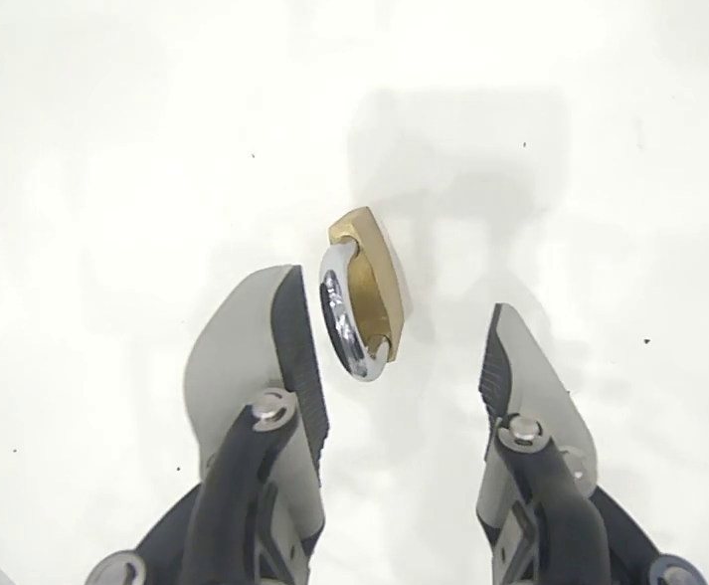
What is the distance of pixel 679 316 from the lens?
0.509 ft

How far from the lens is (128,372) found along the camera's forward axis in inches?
8.13

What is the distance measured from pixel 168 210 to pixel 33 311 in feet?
0.261

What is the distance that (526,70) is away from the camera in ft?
0.473

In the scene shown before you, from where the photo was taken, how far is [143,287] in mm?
193

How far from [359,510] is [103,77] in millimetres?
195

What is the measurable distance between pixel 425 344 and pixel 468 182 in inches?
2.39

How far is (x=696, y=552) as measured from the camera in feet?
0.594

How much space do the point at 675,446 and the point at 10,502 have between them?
313 millimetres

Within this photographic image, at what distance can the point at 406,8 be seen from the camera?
147 mm

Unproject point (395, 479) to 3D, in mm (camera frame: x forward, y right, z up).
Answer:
(198, 17, -80)

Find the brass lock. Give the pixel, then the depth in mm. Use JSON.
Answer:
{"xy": [371, 270], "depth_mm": 140}

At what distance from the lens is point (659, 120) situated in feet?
0.458

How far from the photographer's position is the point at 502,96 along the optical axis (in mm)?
148

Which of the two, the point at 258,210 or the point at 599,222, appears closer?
the point at 599,222

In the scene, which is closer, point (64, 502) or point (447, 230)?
point (447, 230)

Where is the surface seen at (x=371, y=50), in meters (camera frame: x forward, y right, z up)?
(0.152, 0.005, 0.076)

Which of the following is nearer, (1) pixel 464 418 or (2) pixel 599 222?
(2) pixel 599 222
